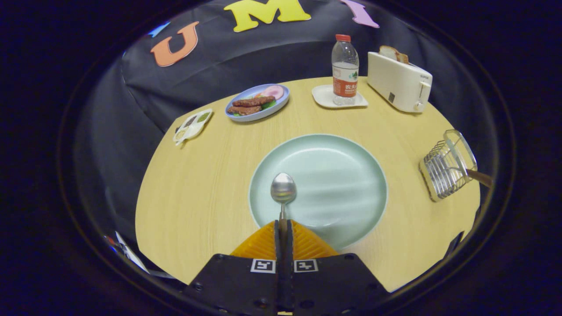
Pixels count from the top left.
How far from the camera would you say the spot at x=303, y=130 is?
30.4 centimeters
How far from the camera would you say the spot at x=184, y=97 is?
55.3 centimeters
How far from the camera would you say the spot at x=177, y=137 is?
40.3 centimeters
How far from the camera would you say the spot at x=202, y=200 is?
24.2 centimeters
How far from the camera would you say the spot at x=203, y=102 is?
61.6 centimeters
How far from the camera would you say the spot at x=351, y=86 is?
26.1 centimeters
